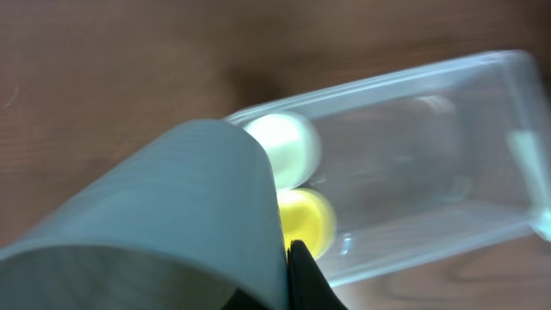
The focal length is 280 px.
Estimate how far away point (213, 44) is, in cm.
36.3
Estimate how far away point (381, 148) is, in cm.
37.4
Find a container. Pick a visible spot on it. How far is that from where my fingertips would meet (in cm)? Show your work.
Where the fingertips would meet: pixel (274, 254), depth ≈ 9.5 cm
Container: pixel (431, 176), depth ≈ 37.7 cm
Ahead = object depth - fingertip depth = 37.7 - 9.5 = 28.2 cm
Right of the fingertips ≈ 21.0 cm
Down from the fingertips ≈ -0.6 cm
Total distance = √(ahead² + right² + down²) = √(28.2² + 21.0² + (-0.6)²) = 35.2 cm
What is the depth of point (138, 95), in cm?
35.6
